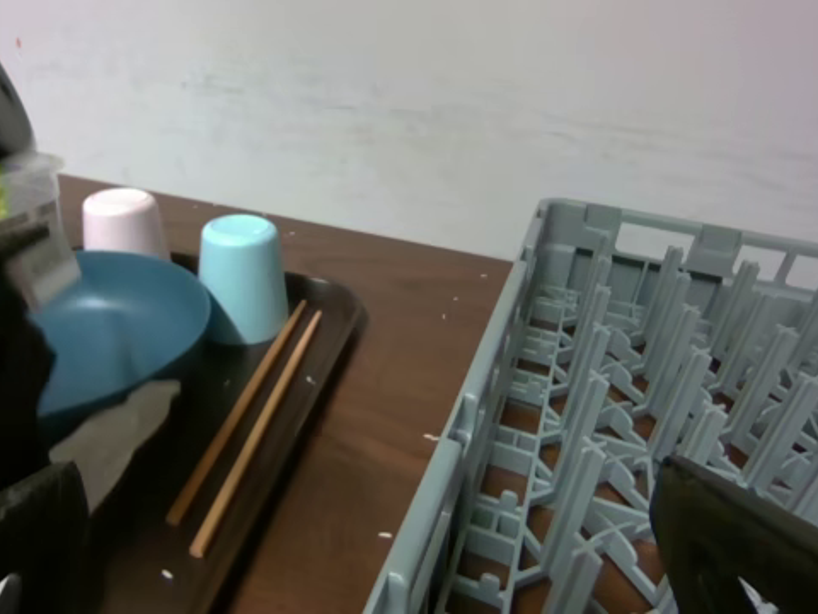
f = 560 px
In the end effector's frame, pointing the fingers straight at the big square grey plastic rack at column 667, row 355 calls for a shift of 194 mm right and 110 mm down.
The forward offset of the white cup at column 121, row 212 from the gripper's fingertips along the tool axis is 357 mm.
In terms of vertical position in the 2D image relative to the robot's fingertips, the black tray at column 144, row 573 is further down.
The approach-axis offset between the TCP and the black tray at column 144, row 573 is 110 mm.
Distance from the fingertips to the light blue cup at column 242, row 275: 331 mm.
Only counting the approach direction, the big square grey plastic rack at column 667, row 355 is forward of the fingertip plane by 247 mm.
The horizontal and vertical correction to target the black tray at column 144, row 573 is 108 mm left and 152 mm down.
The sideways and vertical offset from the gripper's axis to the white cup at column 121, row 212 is 202 mm left and 44 mm down.
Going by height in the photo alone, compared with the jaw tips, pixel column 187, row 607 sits lower.
